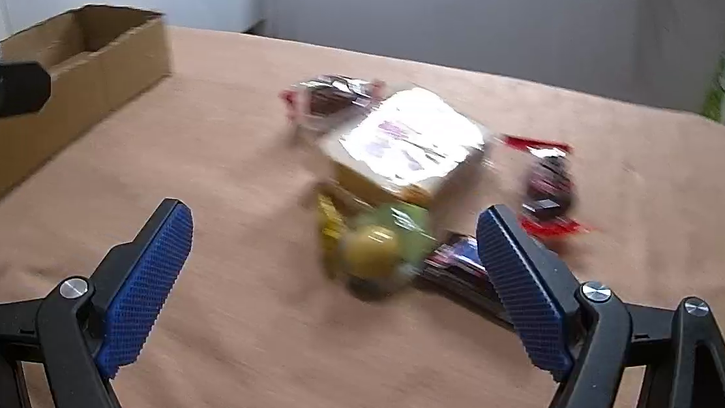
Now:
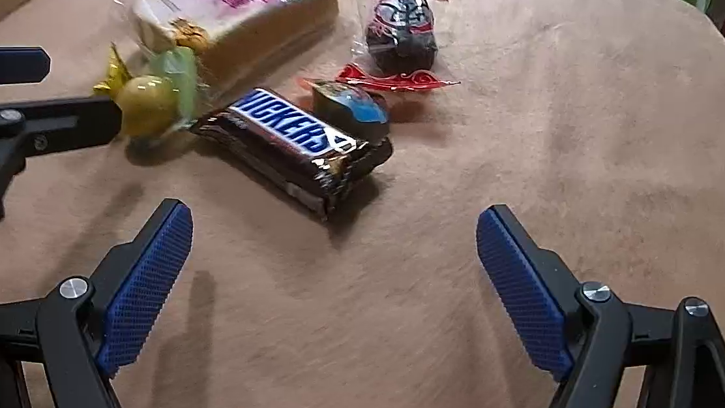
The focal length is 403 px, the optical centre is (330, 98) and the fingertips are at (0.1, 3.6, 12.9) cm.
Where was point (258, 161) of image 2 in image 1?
[484, 298]
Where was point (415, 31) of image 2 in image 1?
[564, 187]
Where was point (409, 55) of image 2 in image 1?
[559, 206]
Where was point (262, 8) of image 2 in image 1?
[450, 164]
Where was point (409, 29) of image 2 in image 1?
[560, 186]
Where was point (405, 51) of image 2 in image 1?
[559, 205]
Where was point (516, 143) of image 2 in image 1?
[626, 267]
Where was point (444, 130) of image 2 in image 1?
[582, 262]
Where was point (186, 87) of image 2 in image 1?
[417, 240]
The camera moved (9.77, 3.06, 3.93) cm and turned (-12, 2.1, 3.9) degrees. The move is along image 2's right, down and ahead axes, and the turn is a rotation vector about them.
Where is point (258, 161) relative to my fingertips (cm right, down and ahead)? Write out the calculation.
In image 1: (484, 298)
Lens distortion: too large to triangulate
Estimated depth ≈ 14.7 cm
Right of the camera = (x − centre x) × depth / focal length = (258 − 330) × 14.7 / 403 = -2.6 cm
Down from the camera = (y − centre y) × depth / focal length = (161 − 98) × 14.7 / 403 = 2.3 cm
Offset = (right, down, depth) − fingertips = (-2.6, 2.3, 14.7) − (0.1, 3.6, 12.9) = (-2.7, -1.3, 1.8) cm
Between the fingers? no
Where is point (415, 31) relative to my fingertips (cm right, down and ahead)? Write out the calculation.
In image 1: (564, 187)
Lens distortion: too large to triangulate
Estimated depth ≈ 18.2 cm
Right of the camera = (x − centre x) × depth / focal length = (415 − 330) × 18.2 / 403 = 3.8 cm
Down from the camera = (y − centre y) × depth / focal length = (31 − 98) × 18.2 / 403 = -3.0 cm
Offset = (right, down, depth) − fingertips = (3.8, -3.0, 18.2) − (0.1, 3.6, 12.9) = (3.7, -6.6, 5.3) cm
Between the fingers? no
